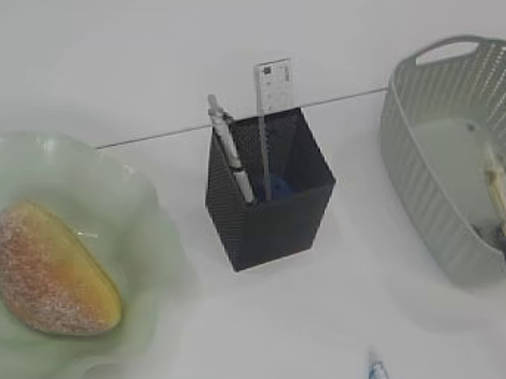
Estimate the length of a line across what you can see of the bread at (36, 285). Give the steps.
Actual size: about 6.8 cm
Endpoints: (8, 309), (85, 247)
Apparent size = sqrt((85 - 8)^2 + (309 - 247)^2) = 99 px
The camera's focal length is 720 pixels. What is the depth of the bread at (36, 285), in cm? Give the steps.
Distance from the camera = focal length * actual size / apparent size = 720 * 6.8 / 99 = 49.5 cm
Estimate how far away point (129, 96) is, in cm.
67.2
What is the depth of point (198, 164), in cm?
65.8
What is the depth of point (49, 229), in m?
0.528
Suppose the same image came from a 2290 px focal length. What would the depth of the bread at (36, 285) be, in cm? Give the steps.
Distance from the camera = focal length * actual size / apparent size = 2290 * 6.8 / 99 = 157.3 cm
